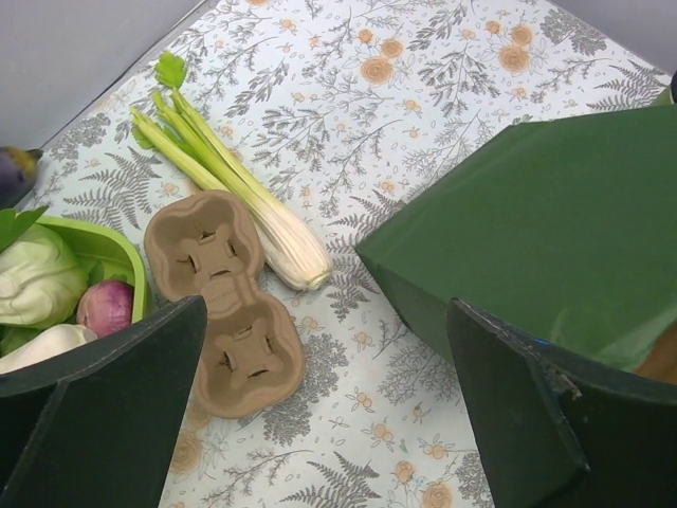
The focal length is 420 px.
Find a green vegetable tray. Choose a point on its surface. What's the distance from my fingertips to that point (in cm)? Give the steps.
Where the fingertips would meet: at (326, 308), depth ≈ 14.9 cm
Green vegetable tray: at (107, 254), depth ≈ 42.3 cm
Ahead = object depth - fingertip depth = 42.3 - 14.9 = 27.4 cm
Right of the fingertips ≈ -22.8 cm
Down from the fingertips ≈ -2.1 cm
Total distance = √(ahead² + right² + down²) = √(27.4² + (-22.8)² + (-2.1)²) = 35.7 cm
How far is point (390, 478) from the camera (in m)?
0.404
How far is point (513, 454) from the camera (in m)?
0.097
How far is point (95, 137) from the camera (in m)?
0.504
